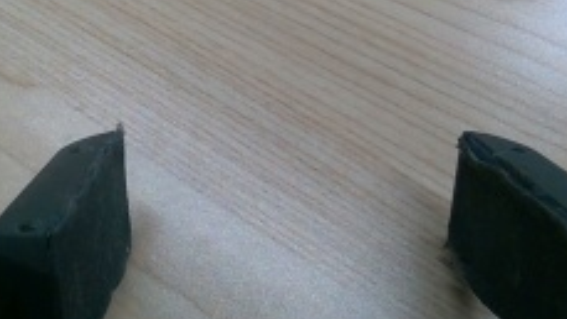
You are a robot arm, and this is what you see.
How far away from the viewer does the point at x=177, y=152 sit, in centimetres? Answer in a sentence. Measured from the camera, the point at x=177, y=152 is 11.5 cm away.
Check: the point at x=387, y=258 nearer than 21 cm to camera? Yes
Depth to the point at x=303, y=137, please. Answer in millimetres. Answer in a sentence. Relative to the camera, the point at x=303, y=137 sits at a depth of 119 mm.
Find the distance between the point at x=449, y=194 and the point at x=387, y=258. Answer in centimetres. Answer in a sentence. The Euclidean distance from the point at x=449, y=194 to the point at x=387, y=258 measures 2.0 cm.
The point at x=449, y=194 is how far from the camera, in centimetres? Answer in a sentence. The point at x=449, y=194 appears at a camera distance of 11.4 cm.
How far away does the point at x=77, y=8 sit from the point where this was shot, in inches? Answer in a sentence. The point at x=77, y=8 has a depth from the camera of 5.2 in.
